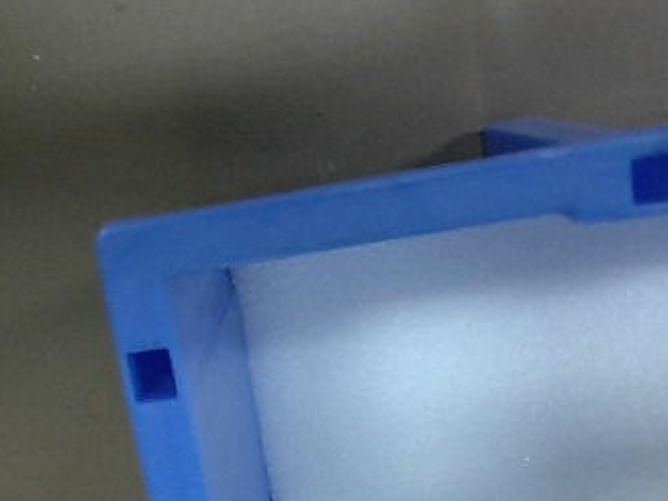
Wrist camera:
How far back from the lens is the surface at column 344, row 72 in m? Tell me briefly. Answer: Measured from the camera, the surface at column 344, row 72 is 0.265m away.
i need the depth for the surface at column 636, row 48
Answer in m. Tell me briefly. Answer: From where the picture was taken, the surface at column 636, row 48 is about 0.269m away.
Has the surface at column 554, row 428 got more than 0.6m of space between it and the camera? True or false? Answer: false
